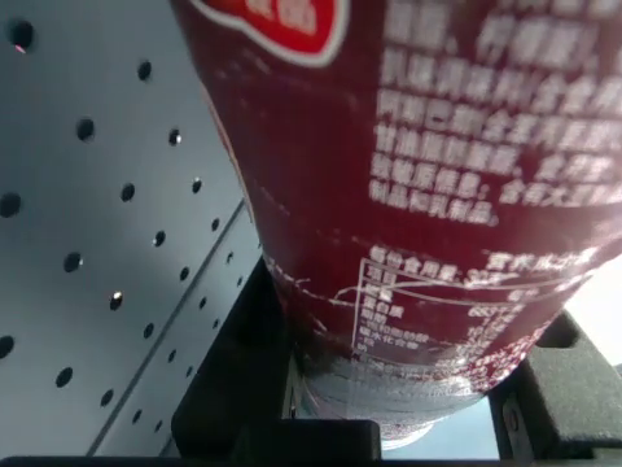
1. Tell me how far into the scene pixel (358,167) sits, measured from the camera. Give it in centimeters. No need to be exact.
4 centimeters
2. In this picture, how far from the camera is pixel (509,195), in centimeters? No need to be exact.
4 centimeters
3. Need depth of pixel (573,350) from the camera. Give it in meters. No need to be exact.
0.08 meters
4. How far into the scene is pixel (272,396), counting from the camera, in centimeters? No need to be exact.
7 centimeters
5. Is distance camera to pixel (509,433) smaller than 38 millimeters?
nope
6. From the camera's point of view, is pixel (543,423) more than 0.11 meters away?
nope
